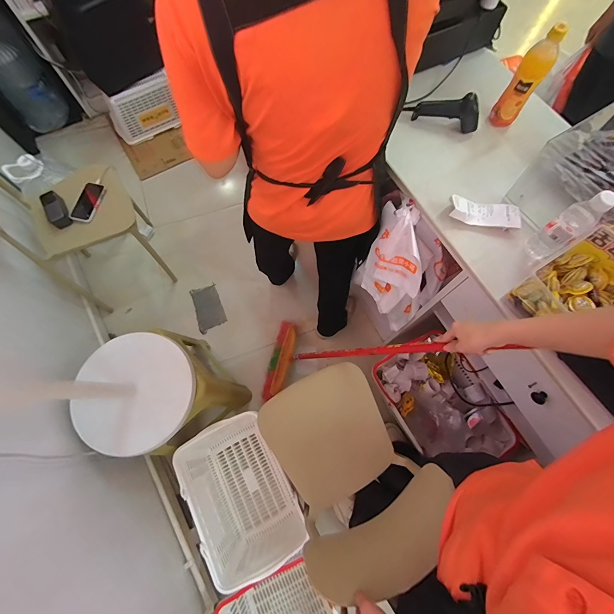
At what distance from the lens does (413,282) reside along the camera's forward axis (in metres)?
0.807

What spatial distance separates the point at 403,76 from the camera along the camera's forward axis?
17.22 inches

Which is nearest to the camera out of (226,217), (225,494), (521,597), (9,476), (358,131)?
(521,597)

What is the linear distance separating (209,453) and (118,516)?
13.94 inches

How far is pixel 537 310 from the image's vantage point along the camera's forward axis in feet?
1.874

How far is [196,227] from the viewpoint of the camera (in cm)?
141.9

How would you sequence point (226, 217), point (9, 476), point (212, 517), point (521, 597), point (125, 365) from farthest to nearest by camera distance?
point (226, 217) → point (212, 517) → point (125, 365) → point (9, 476) → point (521, 597)

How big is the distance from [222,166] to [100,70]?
1.347m

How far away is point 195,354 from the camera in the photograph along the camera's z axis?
1.283m

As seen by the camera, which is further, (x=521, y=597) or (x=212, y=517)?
(x=212, y=517)

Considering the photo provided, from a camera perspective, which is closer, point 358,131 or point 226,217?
point 358,131

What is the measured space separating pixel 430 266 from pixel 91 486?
3.438 ft

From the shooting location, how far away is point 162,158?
158.5 cm

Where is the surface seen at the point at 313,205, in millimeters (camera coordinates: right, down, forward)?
(14, -236, 705)

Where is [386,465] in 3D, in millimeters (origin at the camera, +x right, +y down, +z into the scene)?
(218, 435, 834)

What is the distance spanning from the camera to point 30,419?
0.656 meters

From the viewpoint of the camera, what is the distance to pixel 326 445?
2.917 ft

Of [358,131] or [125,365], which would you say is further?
[125,365]

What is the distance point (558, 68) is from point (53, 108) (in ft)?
7.287

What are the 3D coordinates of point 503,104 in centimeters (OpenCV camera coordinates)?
(47.0, -48.3, 72.6)

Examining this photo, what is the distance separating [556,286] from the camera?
0.578 meters

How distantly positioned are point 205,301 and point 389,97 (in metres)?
1.104

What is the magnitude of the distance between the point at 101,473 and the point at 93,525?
14.3 cm
